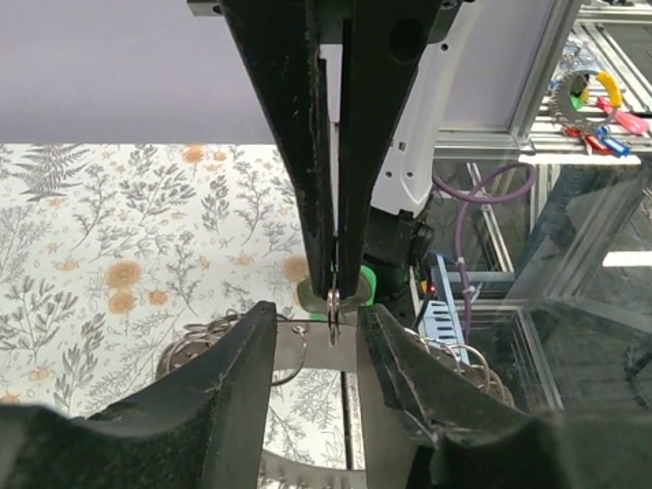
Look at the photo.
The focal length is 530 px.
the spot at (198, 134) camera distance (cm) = 82.3
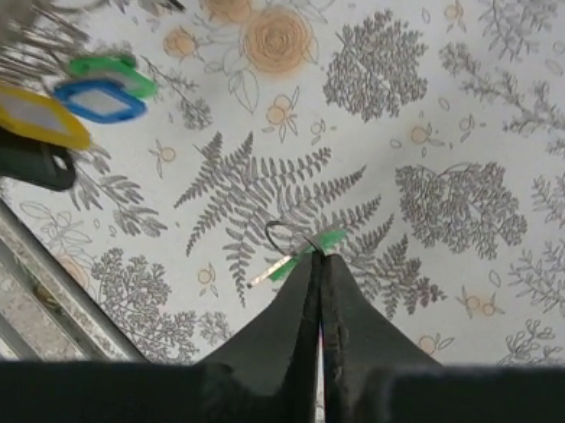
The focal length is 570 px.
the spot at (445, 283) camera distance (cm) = 30.2
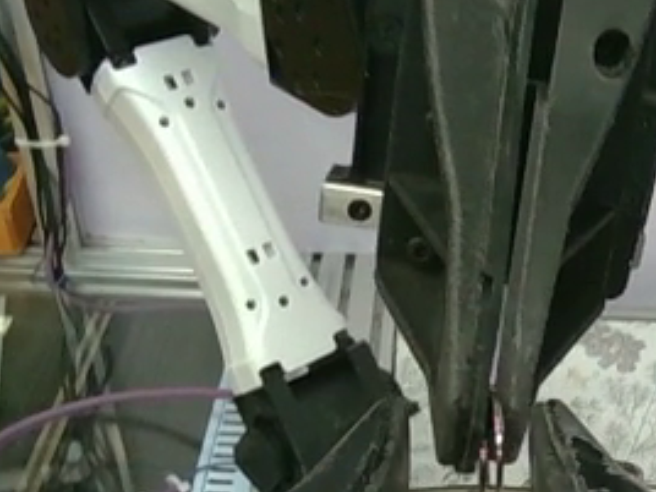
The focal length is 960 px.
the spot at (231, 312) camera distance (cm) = 53.4
